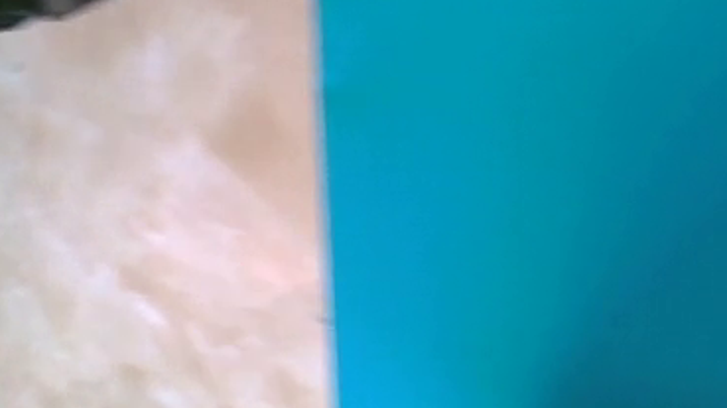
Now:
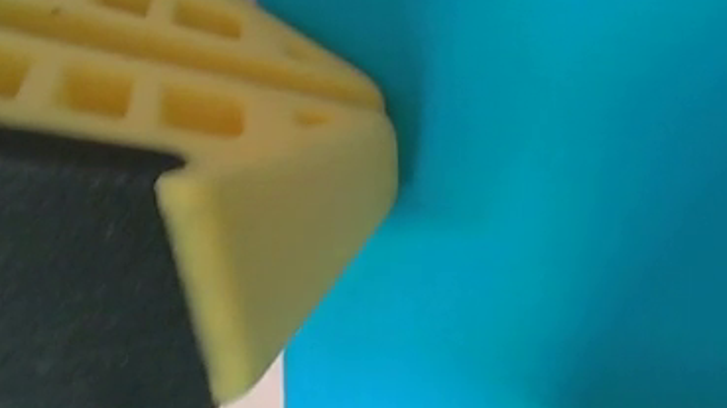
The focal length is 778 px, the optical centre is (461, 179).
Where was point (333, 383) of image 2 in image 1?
[356, 18]
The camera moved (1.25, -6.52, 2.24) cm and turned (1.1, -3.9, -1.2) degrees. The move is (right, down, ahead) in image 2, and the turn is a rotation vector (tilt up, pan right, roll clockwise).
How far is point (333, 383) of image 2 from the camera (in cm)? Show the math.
In image 1: (356, 18)
Lens distortion: small
With the camera's turn undone = (356, 18) rotated by (-1.1, 3.9, 1.2) degrees = (413, 33)
Shift in y = 33 - 383 = -350 px
Pixels from centre = 33 - 179 = -146 px
Depth = (focal length * move down - pixels from centre * move ahead) / shift = (778 * (-6.52) - (-146) * 2.24) / (-350) = (-5072.56 - (-327.04)) / (-350) = -4745.52 / (-350) = 13.6 cm
